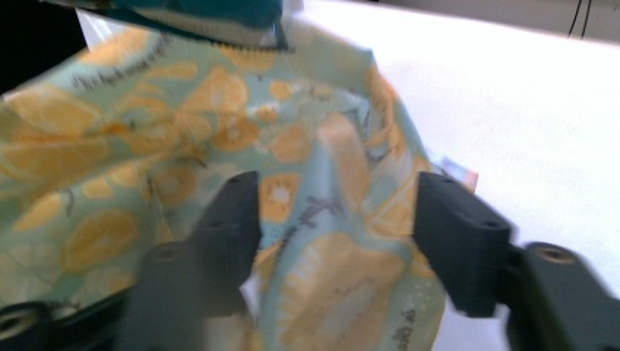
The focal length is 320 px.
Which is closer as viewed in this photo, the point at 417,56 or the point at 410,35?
the point at 417,56

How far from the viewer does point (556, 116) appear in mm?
242

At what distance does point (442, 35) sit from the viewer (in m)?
0.373

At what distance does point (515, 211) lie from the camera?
0.621ft

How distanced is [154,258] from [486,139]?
242 millimetres

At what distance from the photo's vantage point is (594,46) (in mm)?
305

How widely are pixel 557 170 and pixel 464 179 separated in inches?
2.31

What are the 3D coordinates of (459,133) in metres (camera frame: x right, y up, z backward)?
(0.118, 0.033, -0.246)

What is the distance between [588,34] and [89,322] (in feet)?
5.098

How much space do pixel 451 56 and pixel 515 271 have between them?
32.3 centimetres

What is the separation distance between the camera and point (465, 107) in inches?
10.58

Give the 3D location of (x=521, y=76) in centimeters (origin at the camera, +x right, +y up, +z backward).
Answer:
(19.4, 9.1, -28.8)

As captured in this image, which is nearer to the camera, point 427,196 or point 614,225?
point 427,196

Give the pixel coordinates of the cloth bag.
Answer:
[220, 132]

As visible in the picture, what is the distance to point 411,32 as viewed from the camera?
394mm

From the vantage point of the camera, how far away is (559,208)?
18.6cm

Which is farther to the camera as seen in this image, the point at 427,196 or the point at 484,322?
the point at 484,322

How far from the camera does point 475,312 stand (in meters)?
0.077
